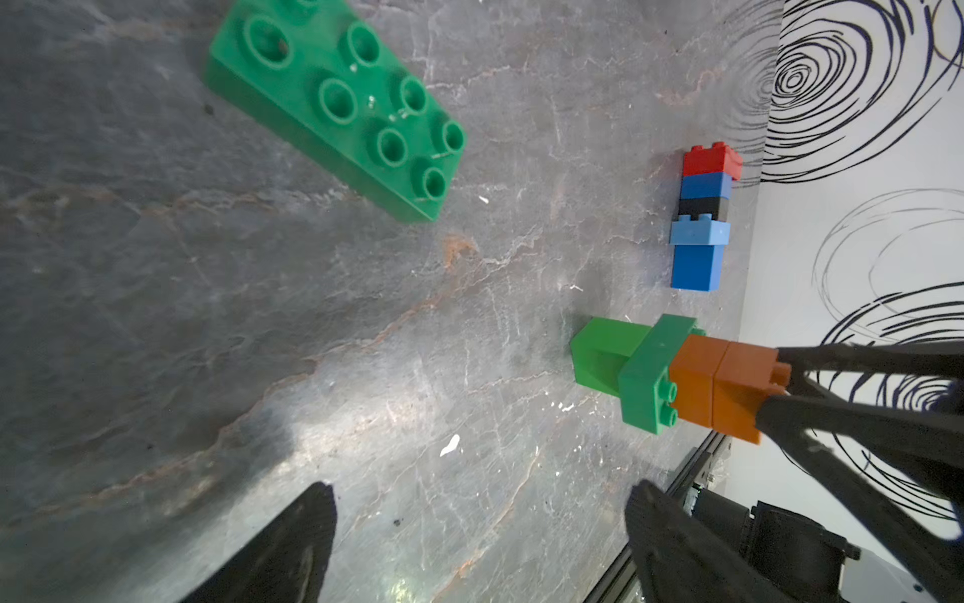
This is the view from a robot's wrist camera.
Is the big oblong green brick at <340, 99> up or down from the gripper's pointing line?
up
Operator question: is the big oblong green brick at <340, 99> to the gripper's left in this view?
yep
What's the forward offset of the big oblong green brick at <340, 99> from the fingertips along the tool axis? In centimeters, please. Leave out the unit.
3.5
